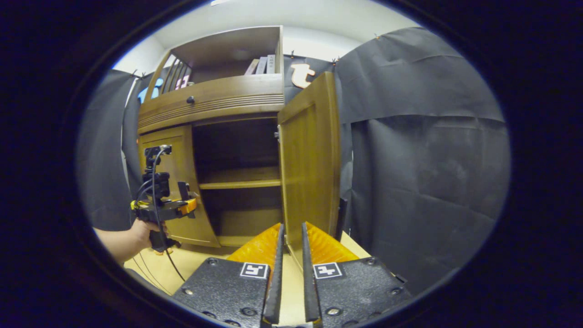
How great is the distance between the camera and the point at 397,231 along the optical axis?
23.75 inches

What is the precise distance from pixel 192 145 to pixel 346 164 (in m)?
1.118

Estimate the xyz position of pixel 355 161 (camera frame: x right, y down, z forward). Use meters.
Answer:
(0.511, -0.060, 1.119)

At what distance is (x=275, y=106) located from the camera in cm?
39.0

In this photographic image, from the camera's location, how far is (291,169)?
1.112ft

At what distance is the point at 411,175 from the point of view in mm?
547

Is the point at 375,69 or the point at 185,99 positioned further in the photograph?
the point at 375,69

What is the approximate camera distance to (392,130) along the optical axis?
0.639 meters

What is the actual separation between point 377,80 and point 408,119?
361mm

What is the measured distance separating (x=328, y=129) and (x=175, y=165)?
0.474m

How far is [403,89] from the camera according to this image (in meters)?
0.485

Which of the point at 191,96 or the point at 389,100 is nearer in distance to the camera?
the point at 191,96

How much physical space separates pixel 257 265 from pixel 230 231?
2.005ft

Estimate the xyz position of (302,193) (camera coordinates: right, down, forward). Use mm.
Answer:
(20, 57, 279)

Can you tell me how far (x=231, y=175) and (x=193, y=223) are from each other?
26.3 cm

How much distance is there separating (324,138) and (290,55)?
1.388m

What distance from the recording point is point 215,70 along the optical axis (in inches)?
25.64

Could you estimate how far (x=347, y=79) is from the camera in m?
0.963

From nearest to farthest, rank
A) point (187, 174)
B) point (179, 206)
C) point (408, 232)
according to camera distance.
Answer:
point (179, 206)
point (187, 174)
point (408, 232)

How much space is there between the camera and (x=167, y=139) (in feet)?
1.134

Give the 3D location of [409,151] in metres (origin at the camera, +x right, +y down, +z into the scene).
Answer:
(0.579, -0.092, 0.551)

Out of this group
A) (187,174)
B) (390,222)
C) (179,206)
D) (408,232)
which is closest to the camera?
(179,206)

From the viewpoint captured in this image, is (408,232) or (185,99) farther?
(408,232)
